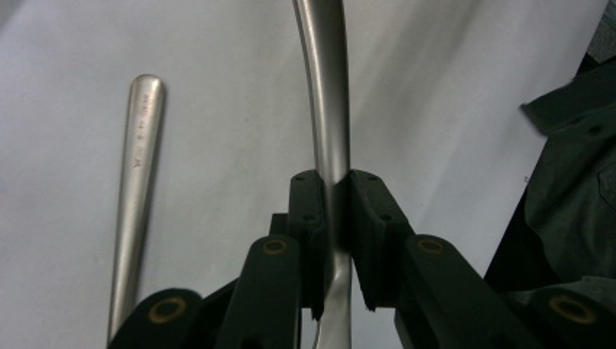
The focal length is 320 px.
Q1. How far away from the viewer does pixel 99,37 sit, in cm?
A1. About 12.7 cm from the camera.

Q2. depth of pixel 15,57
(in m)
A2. 0.121 m from the camera.

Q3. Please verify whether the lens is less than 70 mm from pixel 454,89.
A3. Nope

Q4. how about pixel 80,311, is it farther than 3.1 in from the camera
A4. Yep

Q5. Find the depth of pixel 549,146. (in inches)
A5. 9.0 in, roughly.

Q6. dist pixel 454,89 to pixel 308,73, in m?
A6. Close to 0.104 m.

